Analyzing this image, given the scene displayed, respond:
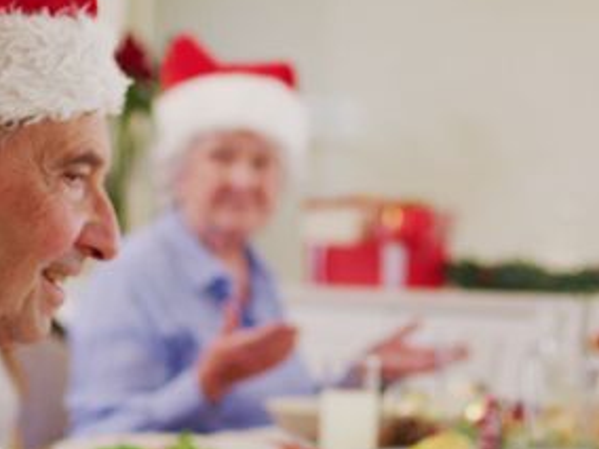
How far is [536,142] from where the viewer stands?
5407mm

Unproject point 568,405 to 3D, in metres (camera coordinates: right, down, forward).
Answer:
(0.33, 0.22, 2.02)

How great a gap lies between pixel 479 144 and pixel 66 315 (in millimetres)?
1647

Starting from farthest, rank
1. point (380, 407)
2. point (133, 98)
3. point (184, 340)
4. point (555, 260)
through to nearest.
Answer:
point (555, 260) → point (133, 98) → point (184, 340) → point (380, 407)

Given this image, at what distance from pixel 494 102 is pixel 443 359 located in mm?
2940

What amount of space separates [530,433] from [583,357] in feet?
0.75

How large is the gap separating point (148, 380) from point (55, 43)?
157cm

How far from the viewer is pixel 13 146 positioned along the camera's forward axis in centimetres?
127

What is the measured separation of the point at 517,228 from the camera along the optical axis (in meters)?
5.43

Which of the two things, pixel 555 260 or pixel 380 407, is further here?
pixel 555 260

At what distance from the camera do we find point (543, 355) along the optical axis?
212 centimetres

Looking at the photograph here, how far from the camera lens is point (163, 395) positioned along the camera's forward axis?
2.62 metres

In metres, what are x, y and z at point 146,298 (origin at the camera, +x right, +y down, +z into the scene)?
(-0.28, 0.13, 2.93)

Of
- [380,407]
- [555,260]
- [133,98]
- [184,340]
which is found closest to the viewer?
[380,407]

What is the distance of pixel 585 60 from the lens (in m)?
5.36

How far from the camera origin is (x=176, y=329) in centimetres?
293

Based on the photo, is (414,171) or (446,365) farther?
(414,171)

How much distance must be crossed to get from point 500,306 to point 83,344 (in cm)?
213

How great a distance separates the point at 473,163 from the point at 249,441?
3.50 metres

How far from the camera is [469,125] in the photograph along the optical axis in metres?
5.51

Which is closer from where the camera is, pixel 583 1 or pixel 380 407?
pixel 380 407

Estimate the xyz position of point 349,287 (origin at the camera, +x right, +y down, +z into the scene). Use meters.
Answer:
(0.15, 0.20, 5.06)

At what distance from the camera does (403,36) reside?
18.5 ft
